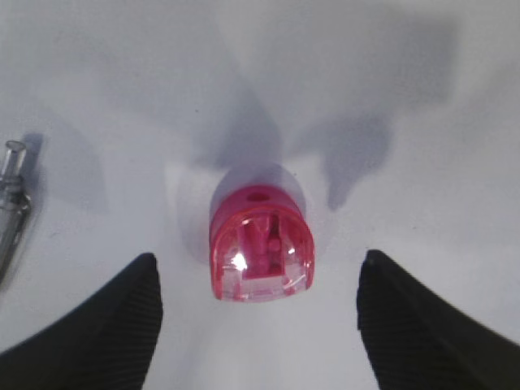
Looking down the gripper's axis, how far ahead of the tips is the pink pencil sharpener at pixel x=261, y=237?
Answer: About 0.015 m
